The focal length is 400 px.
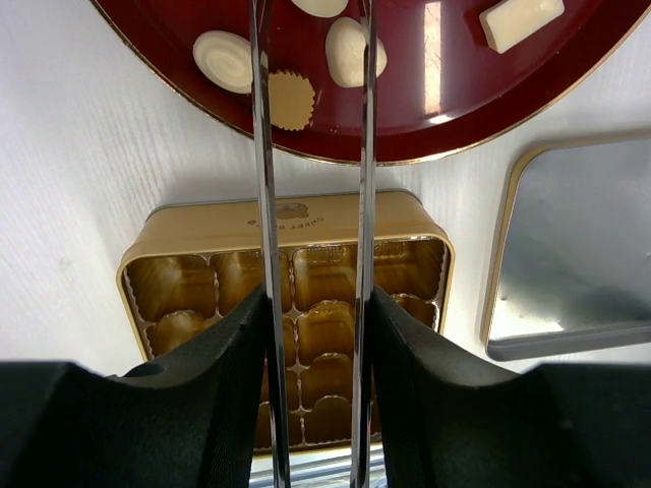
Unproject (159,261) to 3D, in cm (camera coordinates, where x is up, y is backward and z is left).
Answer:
(-0.9, -23.7, 9.9)

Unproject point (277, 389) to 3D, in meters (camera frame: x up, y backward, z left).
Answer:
(-0.047, -0.130, 0.016)

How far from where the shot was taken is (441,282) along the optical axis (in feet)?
0.758

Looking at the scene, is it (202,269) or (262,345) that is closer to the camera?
(262,345)

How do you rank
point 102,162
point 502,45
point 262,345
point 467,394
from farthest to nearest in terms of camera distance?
point 102,162
point 502,45
point 262,345
point 467,394

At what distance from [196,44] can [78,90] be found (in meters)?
0.071

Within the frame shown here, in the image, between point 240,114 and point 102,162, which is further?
point 102,162

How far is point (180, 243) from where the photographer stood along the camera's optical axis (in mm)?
206

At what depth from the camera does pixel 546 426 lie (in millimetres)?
35

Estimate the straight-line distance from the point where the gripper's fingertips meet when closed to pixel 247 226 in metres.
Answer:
0.086

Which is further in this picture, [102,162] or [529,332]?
[529,332]

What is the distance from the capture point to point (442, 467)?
0.203 feet

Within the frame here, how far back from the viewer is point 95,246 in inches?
10.01

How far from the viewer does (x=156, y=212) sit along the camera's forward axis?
0.243 metres

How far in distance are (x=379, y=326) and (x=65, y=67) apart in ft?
0.685

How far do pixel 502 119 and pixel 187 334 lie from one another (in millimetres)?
228

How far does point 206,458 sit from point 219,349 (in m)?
0.024

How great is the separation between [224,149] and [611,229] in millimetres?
280

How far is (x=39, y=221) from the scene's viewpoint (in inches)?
9.51

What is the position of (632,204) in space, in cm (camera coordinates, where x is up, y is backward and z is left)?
(3.0, -28.3, -21.9)

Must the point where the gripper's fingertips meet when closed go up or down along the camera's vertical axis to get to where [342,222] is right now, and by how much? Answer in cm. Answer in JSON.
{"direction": "up", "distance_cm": 3.2}

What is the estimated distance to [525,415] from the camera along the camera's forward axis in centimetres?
3.8

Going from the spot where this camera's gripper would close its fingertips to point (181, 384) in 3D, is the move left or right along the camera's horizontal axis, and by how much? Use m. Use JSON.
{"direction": "left", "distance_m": 0.018}

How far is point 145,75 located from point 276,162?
82 mm

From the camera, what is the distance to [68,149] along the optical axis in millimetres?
223

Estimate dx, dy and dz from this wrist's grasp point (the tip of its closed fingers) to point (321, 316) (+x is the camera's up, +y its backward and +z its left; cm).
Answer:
(-3.2, -13.4, 0.0)

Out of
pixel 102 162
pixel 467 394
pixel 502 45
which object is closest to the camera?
pixel 467 394
